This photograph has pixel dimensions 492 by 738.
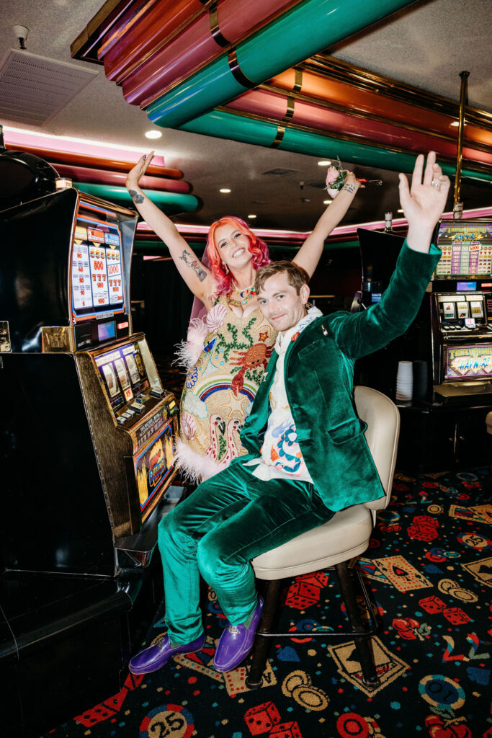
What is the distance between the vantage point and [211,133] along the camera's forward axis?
2.87 metres

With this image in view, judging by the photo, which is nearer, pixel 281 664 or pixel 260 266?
pixel 281 664

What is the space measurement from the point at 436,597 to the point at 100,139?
530cm

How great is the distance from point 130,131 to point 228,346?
376cm

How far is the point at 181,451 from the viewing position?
2.10 m

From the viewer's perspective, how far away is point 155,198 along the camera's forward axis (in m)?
5.20

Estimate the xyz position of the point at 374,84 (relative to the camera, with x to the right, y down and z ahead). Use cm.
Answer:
(97, -216, 341)

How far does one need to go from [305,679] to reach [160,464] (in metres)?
1.02

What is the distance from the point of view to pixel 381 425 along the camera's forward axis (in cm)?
160

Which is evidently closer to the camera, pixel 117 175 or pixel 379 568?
pixel 379 568

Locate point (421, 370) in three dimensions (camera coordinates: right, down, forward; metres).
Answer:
(1.38, 0.01, 3.52)

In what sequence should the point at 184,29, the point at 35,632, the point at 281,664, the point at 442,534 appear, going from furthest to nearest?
the point at 442,534, the point at 184,29, the point at 281,664, the point at 35,632

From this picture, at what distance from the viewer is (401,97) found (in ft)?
12.0

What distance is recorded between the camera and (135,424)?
1.75m

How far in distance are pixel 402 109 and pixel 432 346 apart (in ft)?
5.82

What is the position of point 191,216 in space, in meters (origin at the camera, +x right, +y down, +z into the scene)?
(-1.15, -3.26, 9.59)

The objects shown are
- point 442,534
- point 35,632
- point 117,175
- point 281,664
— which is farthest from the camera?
point 117,175

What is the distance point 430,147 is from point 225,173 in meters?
3.25

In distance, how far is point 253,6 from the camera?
174 cm

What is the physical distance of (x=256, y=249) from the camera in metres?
2.07

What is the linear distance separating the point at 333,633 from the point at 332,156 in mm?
3081

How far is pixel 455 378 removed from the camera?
3512 mm

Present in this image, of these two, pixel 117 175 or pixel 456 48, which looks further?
pixel 117 175
